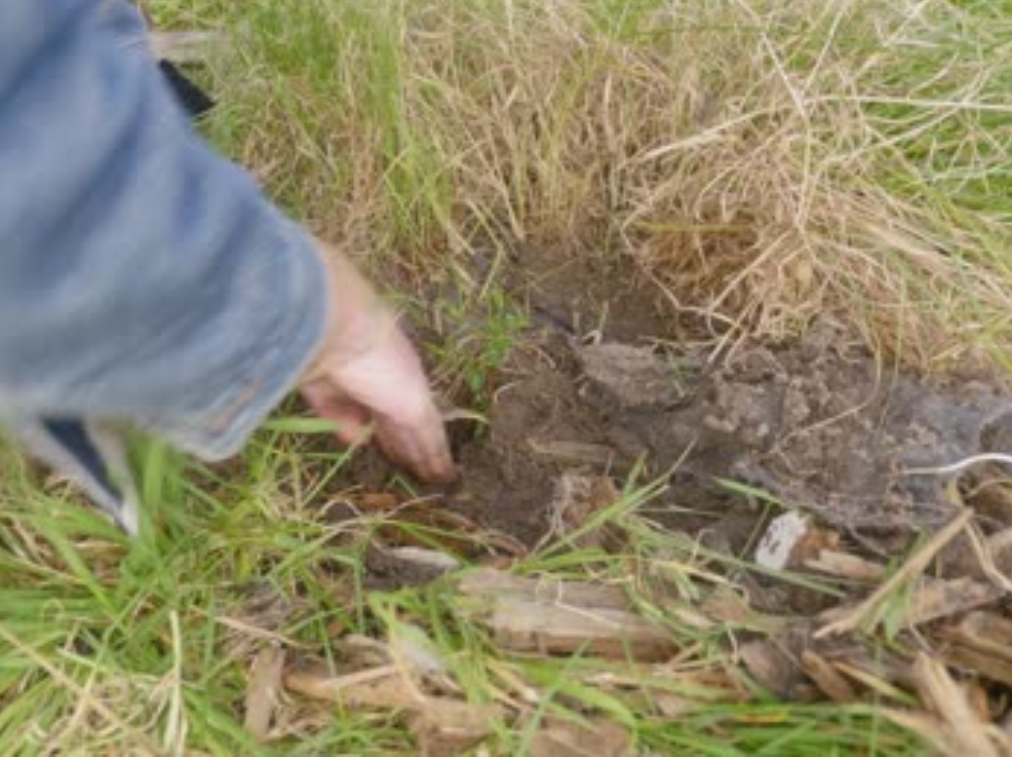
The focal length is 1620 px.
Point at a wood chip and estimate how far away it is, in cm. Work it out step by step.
Location: (565, 618)
Endpoints: (460, 588), (674, 644)
Size in pixels = sqrt((674 - 460)**2 + (644 - 588)**2) = 221 px
True size ~ 12.0 cm
Depth = focal length * true size / size in pixels = 1620 * 12.0 / 221 = 88.0 cm
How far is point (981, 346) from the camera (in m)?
0.99
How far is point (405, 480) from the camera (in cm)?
100.7
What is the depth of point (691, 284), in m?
1.07
